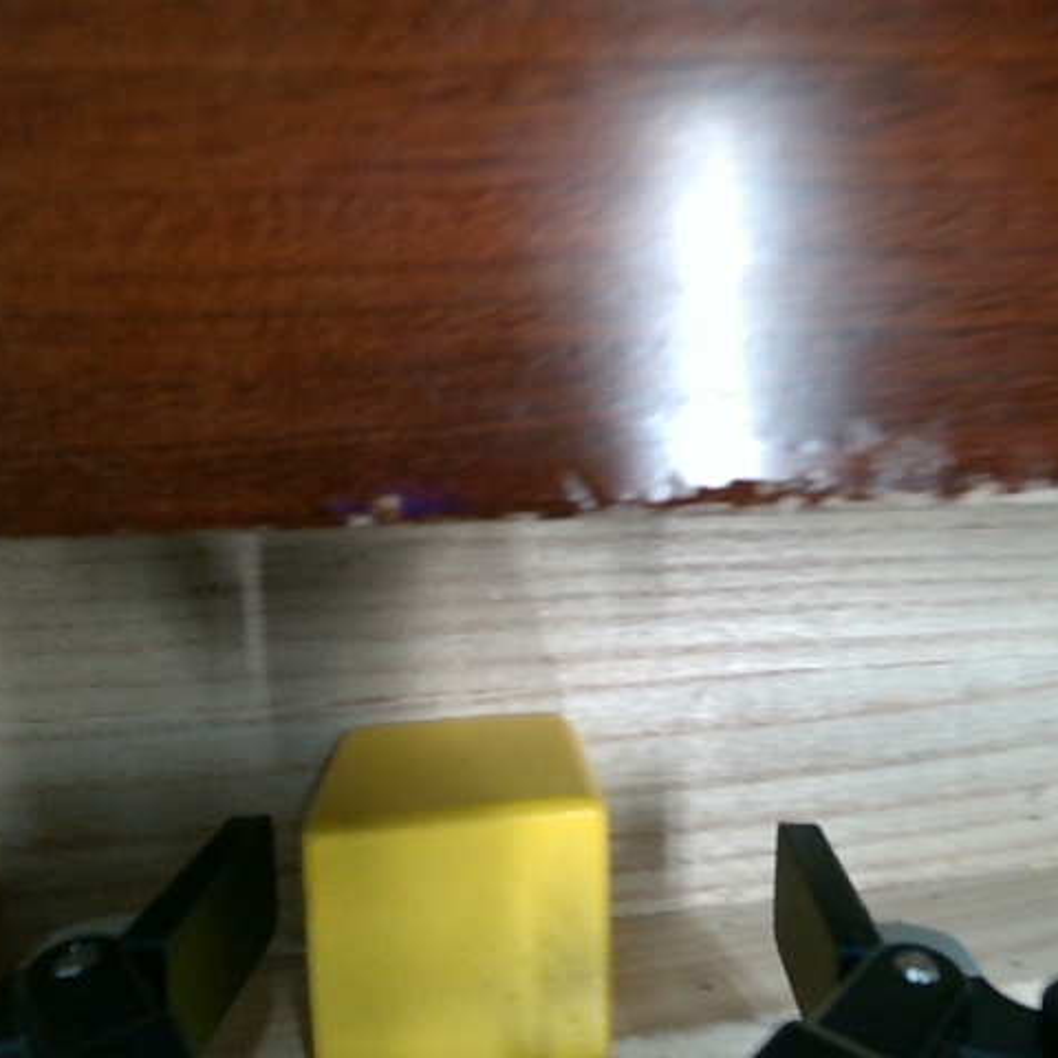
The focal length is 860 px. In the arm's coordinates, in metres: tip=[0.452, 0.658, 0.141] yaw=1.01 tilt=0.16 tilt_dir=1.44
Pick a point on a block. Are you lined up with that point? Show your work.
Block: at (459, 884)
Going straight down, the gripper lands at: (533, 842)
Error right in the image ~ -0.014 m
Error up in the image ~ 0.007 m, ignoring height (the point only appears below the landing spot because of the viewpoint)
Image right, in the arm's axes = (cos(yaw), sin(yaw)) = (cos(1.01), sin(1.01)) = (0.532, 0.847)
Image up, in the arm's axes = (-sin(yaw), cos(yaw)) = (-0.847, 0.532)
Move = error right * image right + error up * image up = -0.014 * (0.532, 0.847) + 0.007 * (-0.847, 0.532) = (-0.013, -0.008) m
Goal = tip + move = (0.452, 0.658) + (-0.013, -0.008) = (0.439, 0.650) m
Length of the move = sqrt((-0.013)**2 + (-0.008)**2) = 0.015 m
Lined up (within 0.02 m)? 0.015 < 0.02, so yes
